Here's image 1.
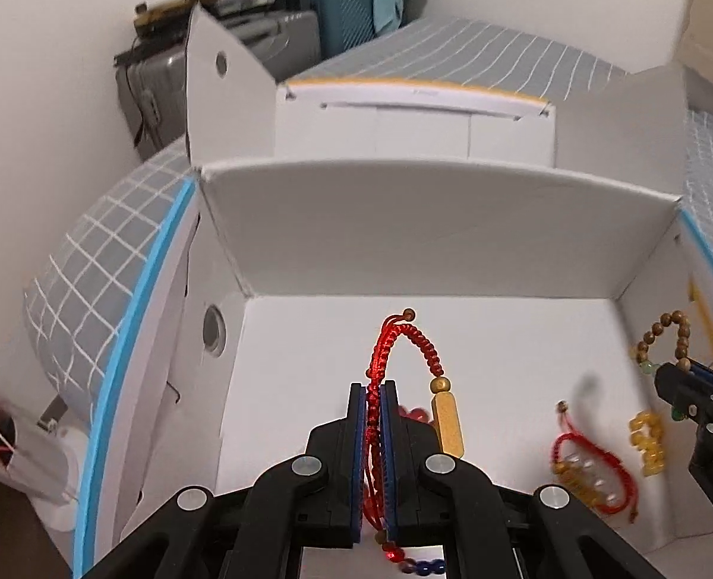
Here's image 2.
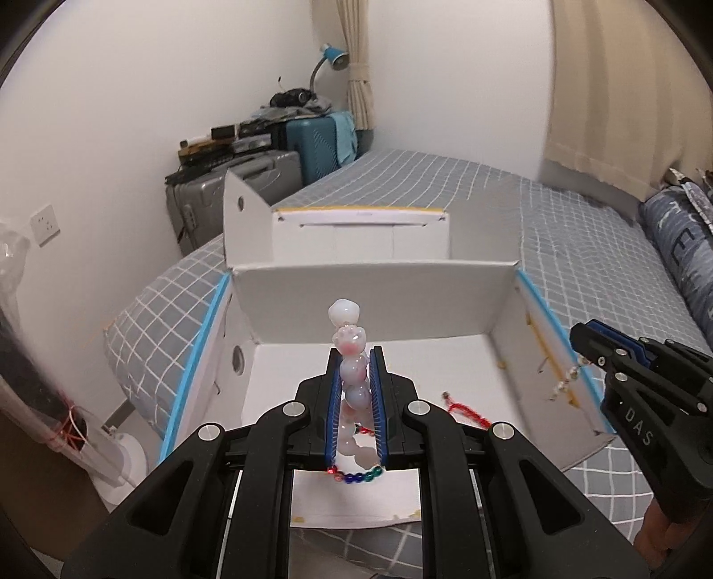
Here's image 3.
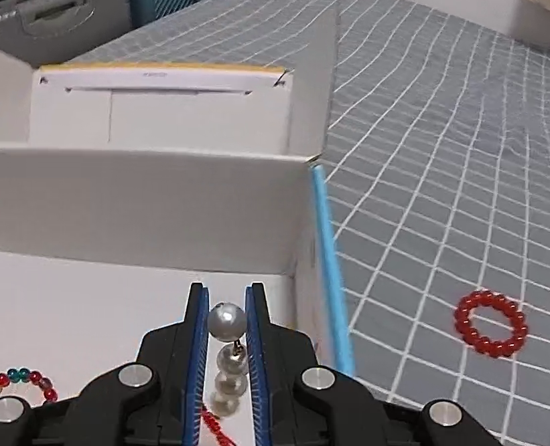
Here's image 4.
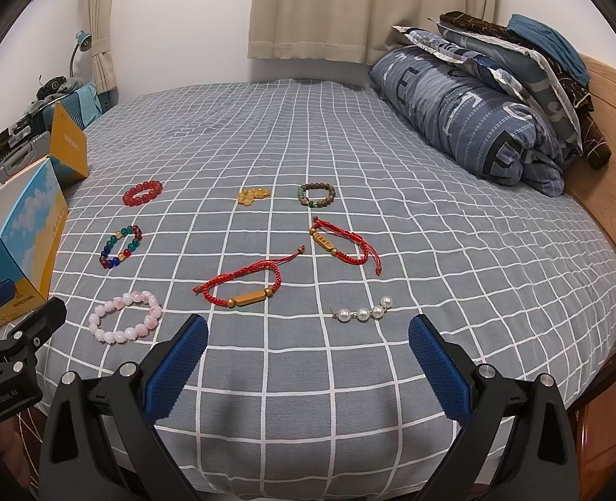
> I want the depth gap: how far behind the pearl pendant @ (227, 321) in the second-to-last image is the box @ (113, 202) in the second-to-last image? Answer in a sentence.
The gap is 180 millimeters.
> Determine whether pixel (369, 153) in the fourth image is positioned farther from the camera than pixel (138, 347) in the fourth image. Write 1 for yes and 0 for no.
1
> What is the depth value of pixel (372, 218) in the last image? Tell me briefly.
Roughly 323 millimeters from the viewpoint.
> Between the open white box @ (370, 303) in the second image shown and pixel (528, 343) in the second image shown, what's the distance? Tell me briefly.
Just about 192 millimeters.
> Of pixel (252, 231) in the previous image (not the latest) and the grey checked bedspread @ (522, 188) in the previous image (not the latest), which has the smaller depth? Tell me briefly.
Pixel (252, 231) in the previous image (not the latest), it seems.
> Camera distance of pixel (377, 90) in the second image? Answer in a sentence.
It's 1070 millimeters away.
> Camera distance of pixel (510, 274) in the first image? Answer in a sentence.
Its depth is about 257 millimeters.
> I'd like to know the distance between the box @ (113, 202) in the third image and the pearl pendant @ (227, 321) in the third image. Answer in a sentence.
They're about 214 millimeters apart.
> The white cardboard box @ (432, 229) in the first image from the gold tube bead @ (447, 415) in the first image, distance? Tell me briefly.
About 134 millimeters, straight-line.
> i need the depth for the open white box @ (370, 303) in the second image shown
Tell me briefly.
Estimated at 312 millimeters.
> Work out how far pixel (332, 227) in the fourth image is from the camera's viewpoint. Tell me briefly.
Maybe 298 millimeters.
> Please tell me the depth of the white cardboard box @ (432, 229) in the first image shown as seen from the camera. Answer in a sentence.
The camera is 228 millimeters from the white cardboard box @ (432, 229) in the first image shown.
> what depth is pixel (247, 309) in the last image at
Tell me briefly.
215 millimeters from the camera.
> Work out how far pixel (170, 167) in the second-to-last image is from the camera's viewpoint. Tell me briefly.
Around 276 millimeters.
